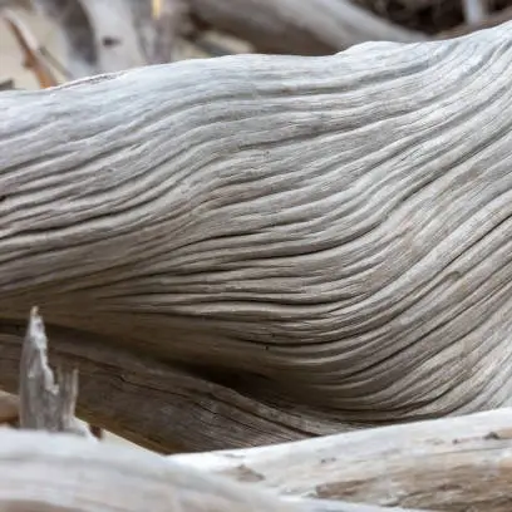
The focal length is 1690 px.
The true width of the wood splinter at pixel (45, 388) is 5 cm.
The longest side of the wood splinter at pixel (45, 388) is approximately 10 cm.
